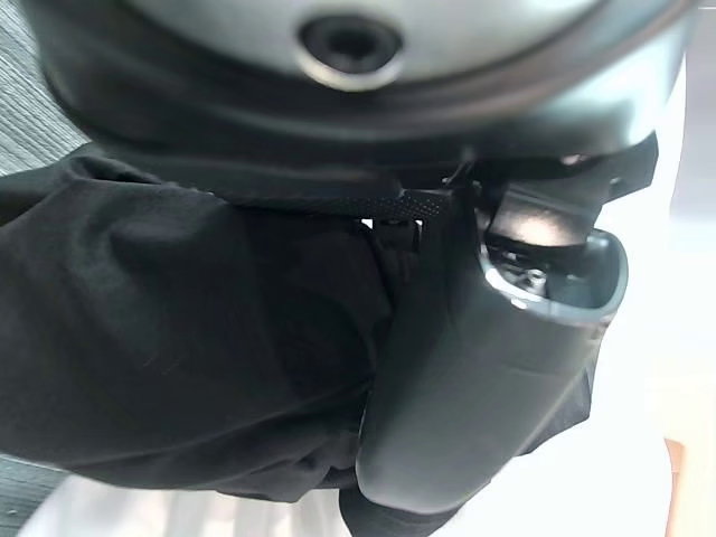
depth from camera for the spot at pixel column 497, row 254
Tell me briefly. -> Looks like 6.6 cm.
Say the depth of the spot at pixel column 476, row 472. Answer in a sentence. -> Its depth is about 8.0 cm.
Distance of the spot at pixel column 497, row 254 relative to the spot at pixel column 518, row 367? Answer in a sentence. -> That's roughly 2.2 cm.
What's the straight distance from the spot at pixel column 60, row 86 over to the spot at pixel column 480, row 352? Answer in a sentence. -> It comes to 8.1 cm.
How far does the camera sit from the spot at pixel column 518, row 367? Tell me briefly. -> About 6.4 cm from the camera.
